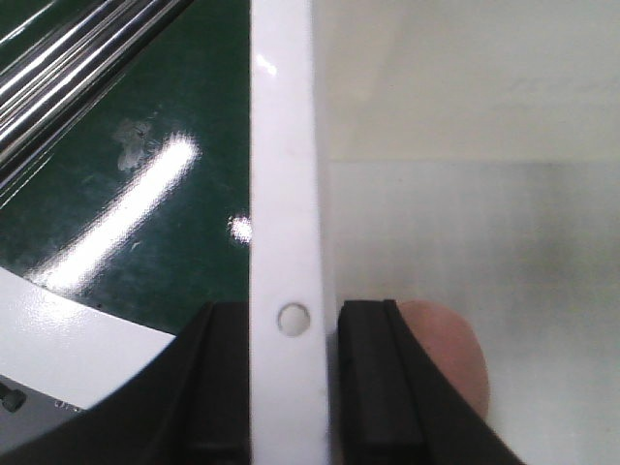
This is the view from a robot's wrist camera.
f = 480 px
Depth reading at the pinkish ball near [446, 359]? Answer in centimeters.
24.5 centimeters

What's the additional depth of point [99, 38] compared with point [455, 218]? Answer in centimeters.
13.3 centimeters

Compare point [42, 179] with point [75, 402]: which one is closer to the camera?
point [75, 402]

I'd like the distance from the camera to point [294, 96]. Answer in centimeters.
10.3 centimeters

Which has the lower depth value, point [354, 328] or point [112, 282]?
point [354, 328]

